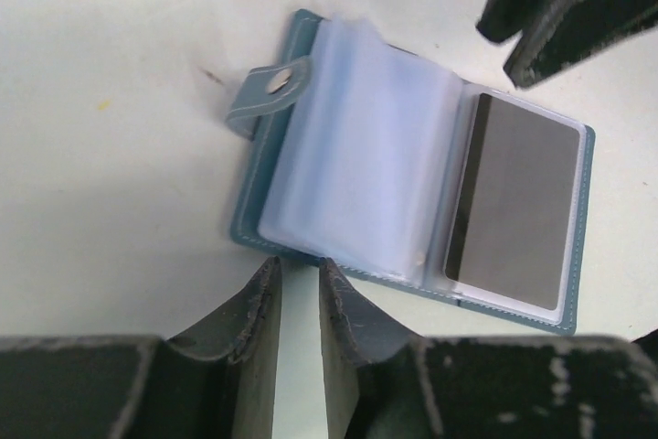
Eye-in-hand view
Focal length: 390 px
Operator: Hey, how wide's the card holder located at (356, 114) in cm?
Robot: 10.2
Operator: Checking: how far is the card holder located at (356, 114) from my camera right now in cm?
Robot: 16.1
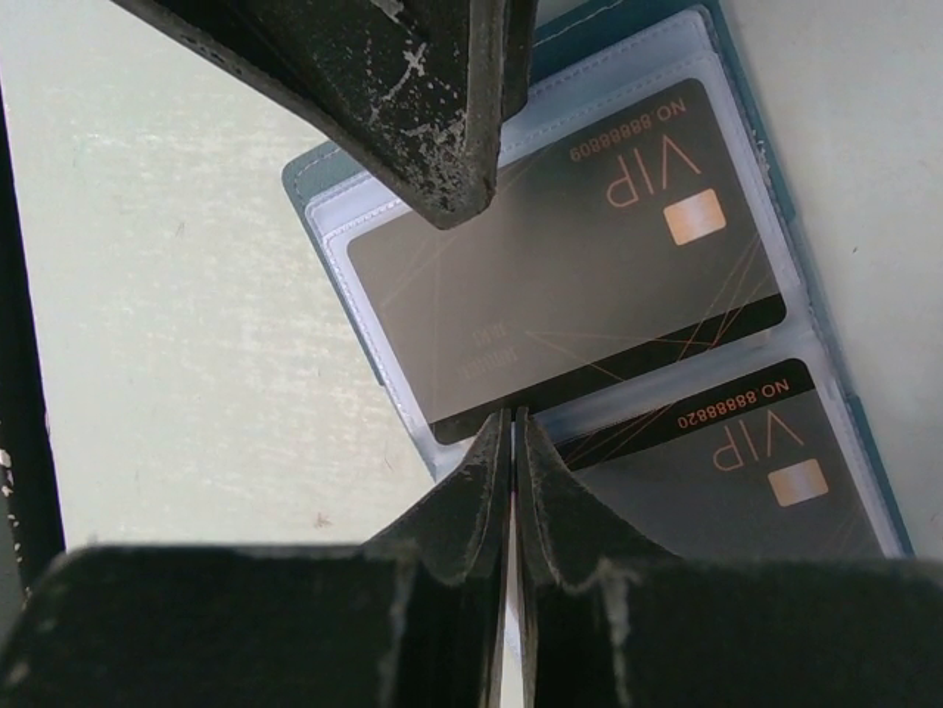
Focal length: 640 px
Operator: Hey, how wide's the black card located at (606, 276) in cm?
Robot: 5.3
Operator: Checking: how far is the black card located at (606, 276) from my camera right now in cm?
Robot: 13.7
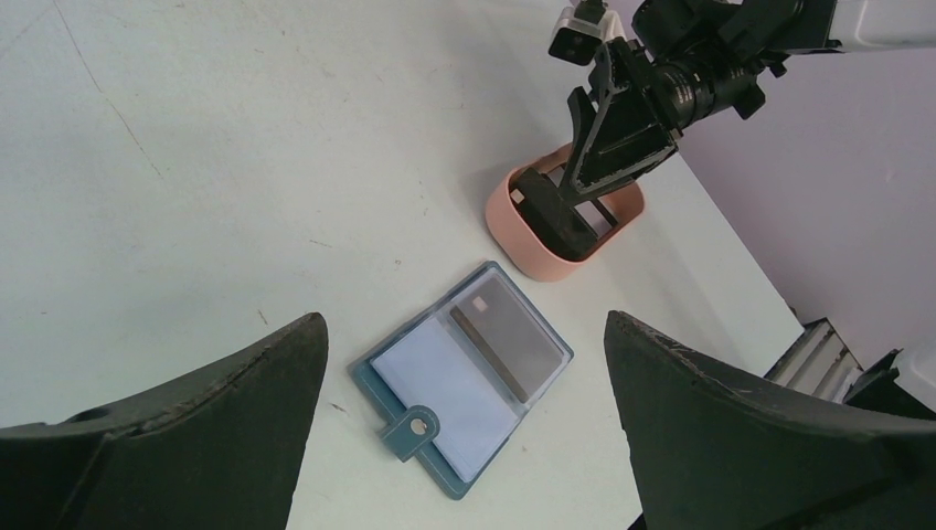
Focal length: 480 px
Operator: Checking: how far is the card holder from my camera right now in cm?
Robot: 32.0
